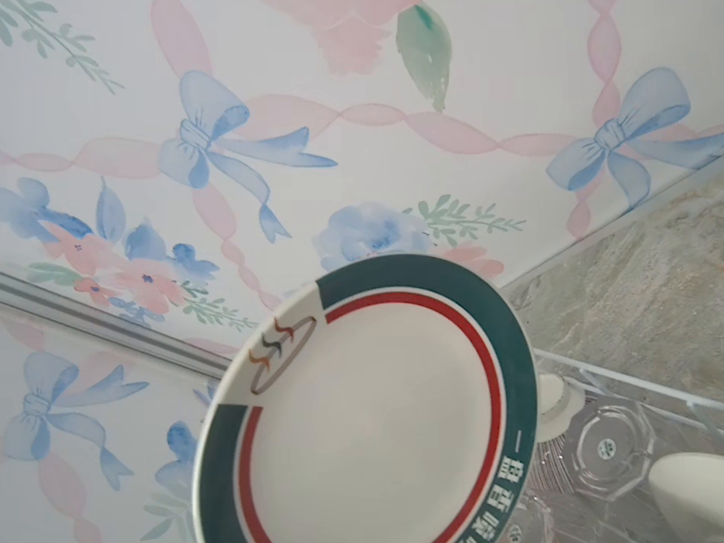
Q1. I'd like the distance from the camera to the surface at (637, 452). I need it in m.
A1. About 0.292 m

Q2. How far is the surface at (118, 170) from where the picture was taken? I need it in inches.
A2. About 25.0 in

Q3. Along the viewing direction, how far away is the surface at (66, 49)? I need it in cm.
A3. About 53.7 cm

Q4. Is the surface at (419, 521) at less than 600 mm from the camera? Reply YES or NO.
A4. YES

